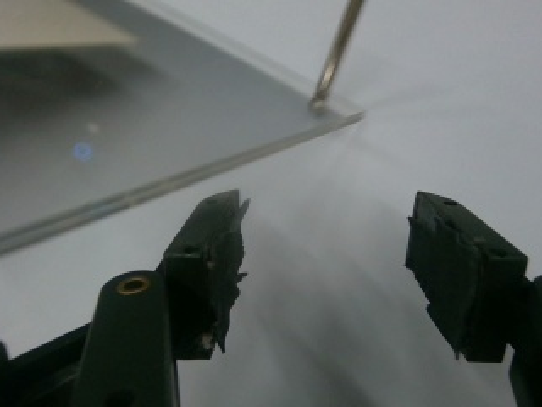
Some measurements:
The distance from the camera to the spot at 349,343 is 12 centimetres.
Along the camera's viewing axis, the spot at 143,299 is 7 centimetres out.
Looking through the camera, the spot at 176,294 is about 7 centimetres away.
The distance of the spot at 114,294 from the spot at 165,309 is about 1 centimetre.
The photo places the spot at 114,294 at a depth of 7 centimetres.
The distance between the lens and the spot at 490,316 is 7 centimetres.
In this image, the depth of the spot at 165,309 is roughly 6 centimetres.
